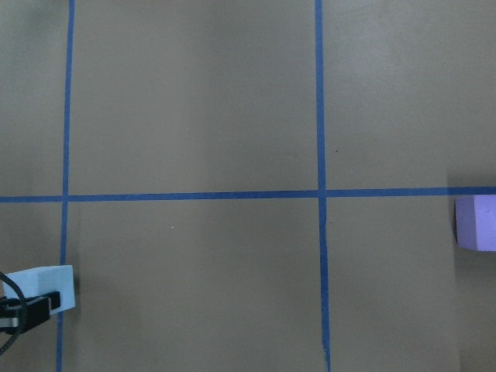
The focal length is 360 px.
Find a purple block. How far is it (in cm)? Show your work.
Location: (476, 211)
Edges: (475, 195), (475, 249)
Span in the image = 249 - 195 = 54 px
Physical span ≈ 5.8 cm
Depth = focal length · physical span / span in the image = 360 · 5.8 / 54 = 38.7 cm
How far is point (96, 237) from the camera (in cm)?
54.2
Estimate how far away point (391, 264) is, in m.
0.451
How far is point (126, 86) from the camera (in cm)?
55.5
